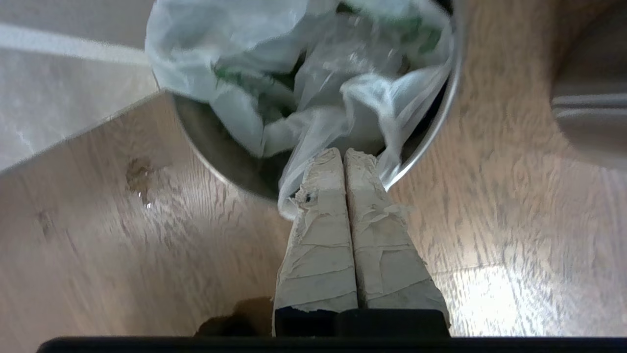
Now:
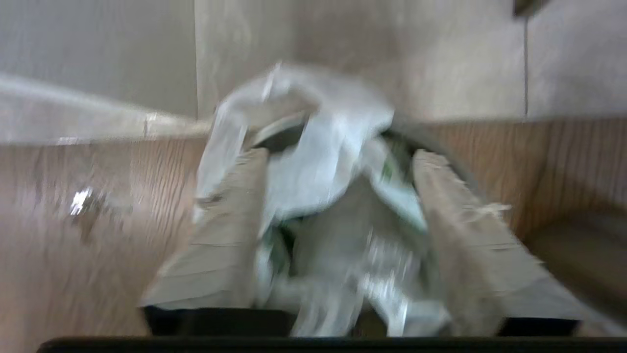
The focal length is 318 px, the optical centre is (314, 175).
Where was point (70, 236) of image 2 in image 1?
[134, 202]
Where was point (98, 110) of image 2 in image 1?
[116, 84]
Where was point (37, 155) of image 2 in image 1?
[87, 142]
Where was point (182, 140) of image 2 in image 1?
hidden
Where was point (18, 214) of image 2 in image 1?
[92, 197]
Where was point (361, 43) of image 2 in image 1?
out of view
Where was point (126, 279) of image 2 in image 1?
[188, 225]
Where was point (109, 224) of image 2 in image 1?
[159, 182]
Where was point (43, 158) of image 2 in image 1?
[92, 143]
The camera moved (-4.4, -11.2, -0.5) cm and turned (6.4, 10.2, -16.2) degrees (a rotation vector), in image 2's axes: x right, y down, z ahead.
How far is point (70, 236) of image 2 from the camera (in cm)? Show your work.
In image 1: (134, 202)
Lens distortion: small
With the camera's turn undone = (134, 202) rotated by (-6.4, -10.2, 16.2) degrees = (43, 176)
Disparity in y = 176 - 236 = -60 px
Pixels from centre = 176 - 175 = 1 px
Depth = (focal length · move down - pixels from centre · move ahead) / disparity = (318 · (-11.2) - 1 · (-0.5)) / (-60) = (-3561.6 - (-0.5)) / (-60) = -3561.1 / (-60) = 59.4 cm
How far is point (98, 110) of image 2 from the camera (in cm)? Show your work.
In image 1: (116, 84)
Lens distortion: small
With the camera's turn undone = (116, 84) rotated by (-6.4, -10.2, 16.2) degrees = (71, 48)
Disparity in y = 48 - 110 = -62 px
Pixels from centre = 48 - 175 = -127 px
Depth = (focal length · move down - pixels from centre · move ahead) / disparity = (318 · (-11.2) - (-127) · (-0.5)) / (-62) = (-3561.6 - 63.5) / (-62) = -3625.1 / (-62) = 58.5 cm
